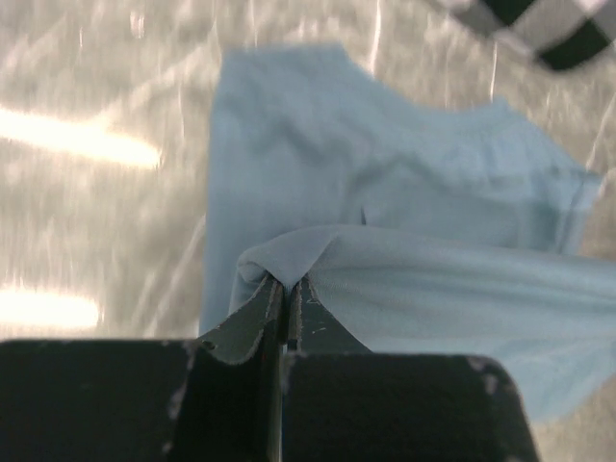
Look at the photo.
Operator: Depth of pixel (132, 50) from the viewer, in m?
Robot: ~0.206 meters.
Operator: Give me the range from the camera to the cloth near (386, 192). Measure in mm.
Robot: ~268 millimeters.
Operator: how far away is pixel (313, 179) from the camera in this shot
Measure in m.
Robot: ~0.247 meters.
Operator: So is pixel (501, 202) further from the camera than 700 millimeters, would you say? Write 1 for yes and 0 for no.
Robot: 0
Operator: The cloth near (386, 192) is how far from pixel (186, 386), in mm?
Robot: ~247 millimeters.
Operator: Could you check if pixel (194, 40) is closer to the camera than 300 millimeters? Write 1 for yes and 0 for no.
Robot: 1
